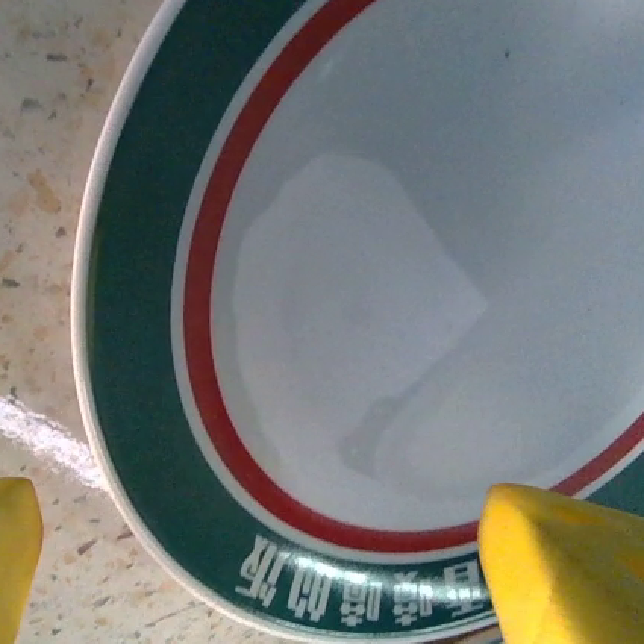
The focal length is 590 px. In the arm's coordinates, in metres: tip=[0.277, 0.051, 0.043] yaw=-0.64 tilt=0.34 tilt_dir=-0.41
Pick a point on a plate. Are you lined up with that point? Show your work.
Plate: pixel (406, 249)
Going straight down, the gripper lands at: (215, 423)
Gap right in the image ≈ 0.043 m
Gap up in the image ≈ 0.029 m
Image right, in the arm's axes = (cos(yaw), sin(yaw)) = (cos(-0.64), sin(-0.64)) = (0.802, -0.597)
Image up, in the arm's axes = (-sin(yaw), cos(yaw)) = (0.597, 0.802)
Move = gap right · image right + gap up · image up = 0.043 · (0.802, -0.597) + 0.029 · (0.597, 0.802) = (0.052, -0.002) m
Goal = tip + move = (0.277, 0.051) + (0.052, -0.002) = (0.329, 0.049) m
Distance to move = √(0.052² + (-0.002)²) = 0.052 m
Lined up (within 0.02 m)? 0.052 ≥ 0.02, so no
